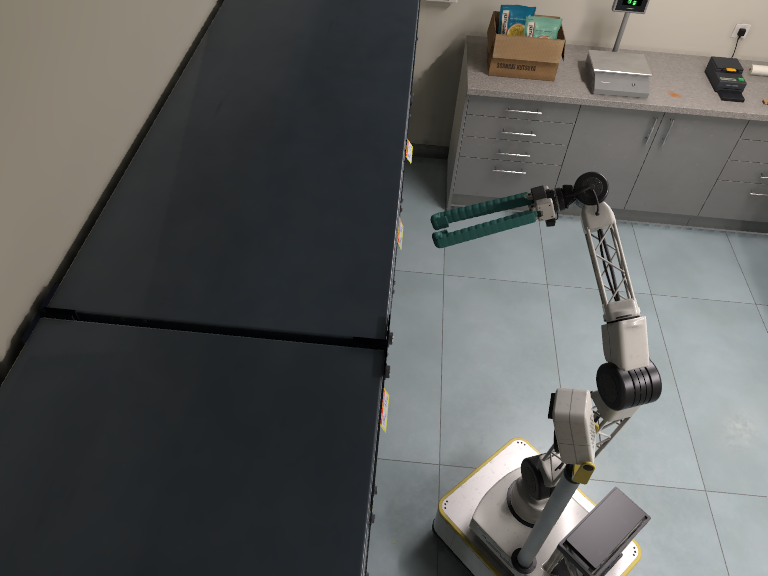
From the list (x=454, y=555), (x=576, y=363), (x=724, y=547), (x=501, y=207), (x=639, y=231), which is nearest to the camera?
(x=501, y=207)

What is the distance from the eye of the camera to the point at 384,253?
32.66 inches

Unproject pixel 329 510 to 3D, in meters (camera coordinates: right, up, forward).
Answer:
(-0.050, -0.206, 0.595)

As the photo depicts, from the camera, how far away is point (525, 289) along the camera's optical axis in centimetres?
374.2

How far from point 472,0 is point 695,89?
4.464 feet

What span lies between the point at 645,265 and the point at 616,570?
6.808 feet

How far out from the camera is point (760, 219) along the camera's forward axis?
4024 mm

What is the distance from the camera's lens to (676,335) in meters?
3.565

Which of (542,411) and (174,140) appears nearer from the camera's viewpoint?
(174,140)

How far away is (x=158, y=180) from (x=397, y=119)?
0.385 m

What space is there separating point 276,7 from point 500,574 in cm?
204.7

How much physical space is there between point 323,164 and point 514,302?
285.5 cm

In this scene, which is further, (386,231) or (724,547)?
(724,547)

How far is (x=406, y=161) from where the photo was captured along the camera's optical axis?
14.838ft

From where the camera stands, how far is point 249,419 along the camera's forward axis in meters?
0.655

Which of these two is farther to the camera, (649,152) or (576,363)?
(649,152)

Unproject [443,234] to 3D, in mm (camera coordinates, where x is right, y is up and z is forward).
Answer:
(162, 146, 1755)

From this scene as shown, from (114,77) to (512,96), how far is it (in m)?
2.917

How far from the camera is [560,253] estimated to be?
3.965 metres

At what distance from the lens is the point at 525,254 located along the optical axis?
3.943 meters

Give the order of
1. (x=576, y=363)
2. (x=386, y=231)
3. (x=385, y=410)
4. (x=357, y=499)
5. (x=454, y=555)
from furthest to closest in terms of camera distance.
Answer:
(x=576, y=363)
(x=454, y=555)
(x=385, y=410)
(x=386, y=231)
(x=357, y=499)

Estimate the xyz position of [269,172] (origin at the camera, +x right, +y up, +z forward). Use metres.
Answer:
(-0.166, 0.167, 0.931)

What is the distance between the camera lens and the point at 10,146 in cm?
67.3
